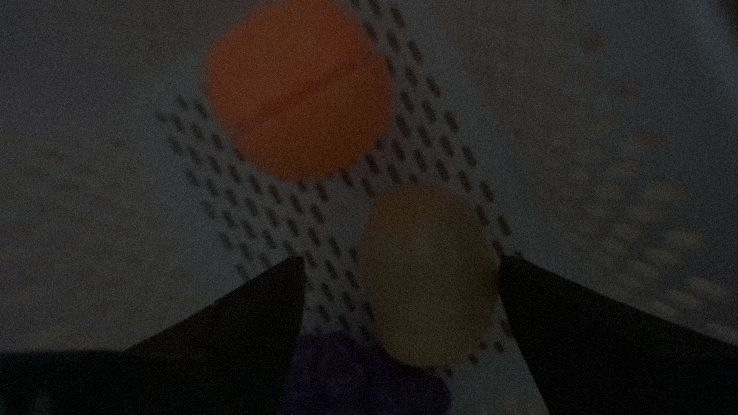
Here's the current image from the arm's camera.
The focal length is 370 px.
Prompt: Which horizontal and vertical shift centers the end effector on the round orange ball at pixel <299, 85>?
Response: 2.8 centimetres left, then 5.3 centimetres up

